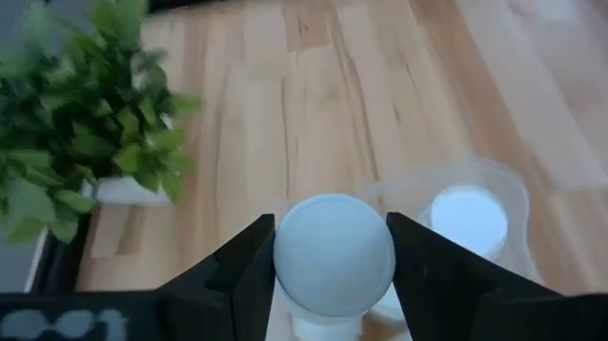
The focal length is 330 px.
[INFO] the white pill bottle at x=332, y=256 depth value: 9.5 cm
[INFO] the spot at x=201, y=127 depth from viewpoint: 31.2 cm
[INFO] distance camera to the spot at x=423, y=197: 24.6 cm
